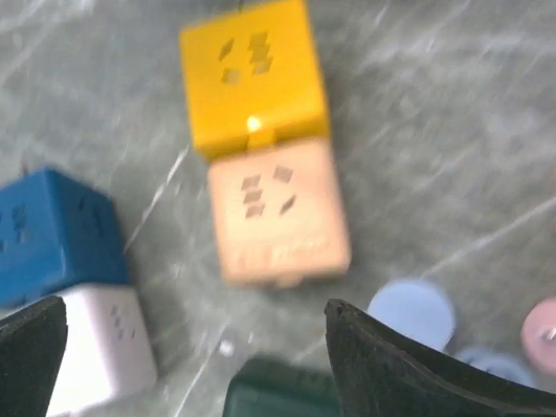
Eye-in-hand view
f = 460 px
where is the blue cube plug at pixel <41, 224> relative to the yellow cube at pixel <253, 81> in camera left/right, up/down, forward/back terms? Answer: left: 10 cm, down: 6 cm and forward: 3 cm
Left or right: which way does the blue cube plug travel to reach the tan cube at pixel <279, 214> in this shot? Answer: right
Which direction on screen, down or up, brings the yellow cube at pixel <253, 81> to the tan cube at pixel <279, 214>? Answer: down
